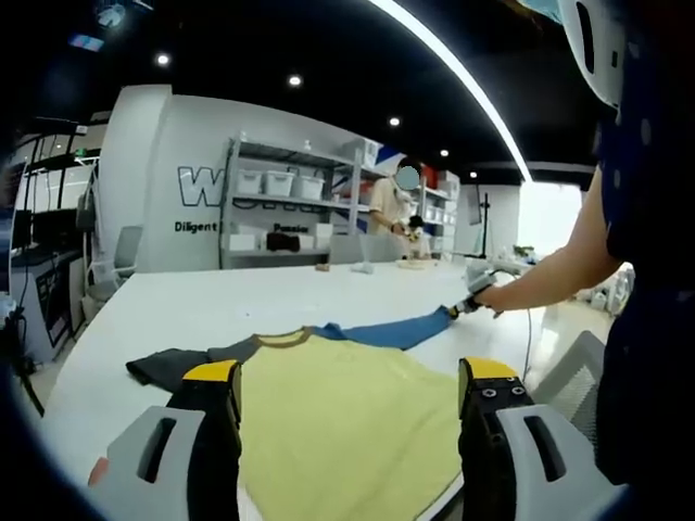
How much farther from the camera is point x=209, y=172 than point x=498, y=392?
=> around 2.08 m
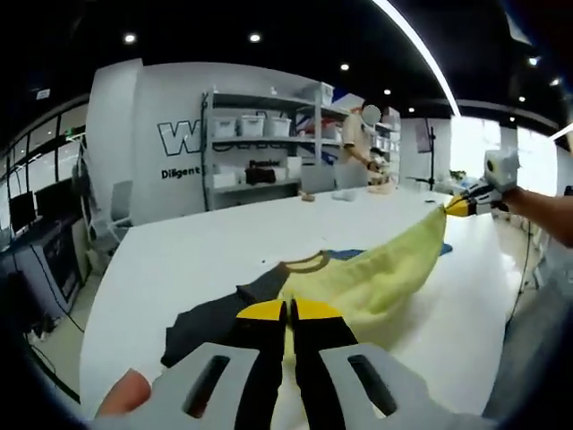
How much farther from the camera is point x=277, y=150 than point x=137, y=254?
=> around 2.44 m
